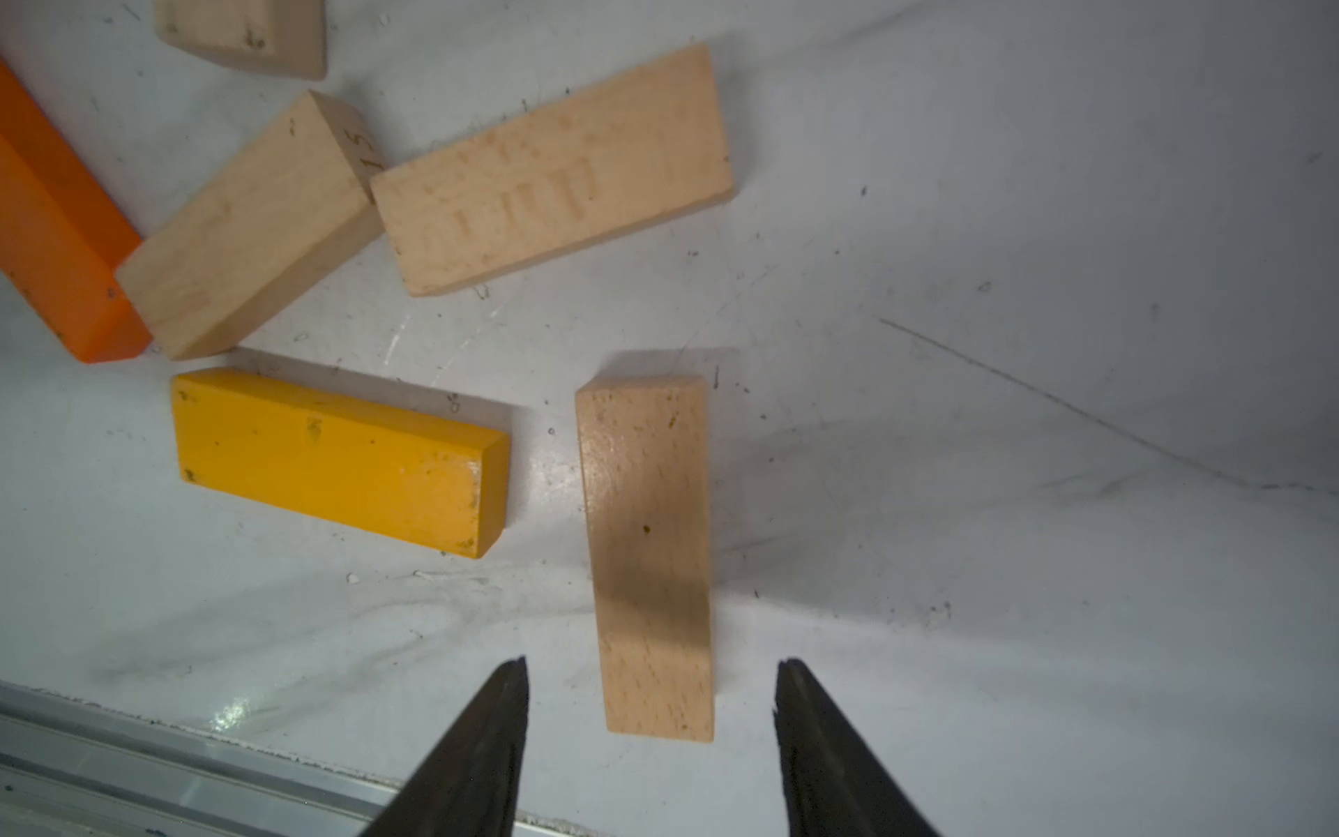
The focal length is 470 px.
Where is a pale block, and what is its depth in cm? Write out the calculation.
Location: (648, 551)
Edges: (641, 378), (649, 736)
Size in pixels = sqrt((649 - 641)**2 + (736 - 378)**2) = 358 px
Real size ~ 8.8 cm
Depth = focal length * real size / size in pixels = 470 * 8.8 / 358 = 11.6 cm
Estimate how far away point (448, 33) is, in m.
0.104
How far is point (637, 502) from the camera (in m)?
0.108
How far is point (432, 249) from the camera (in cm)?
10.2
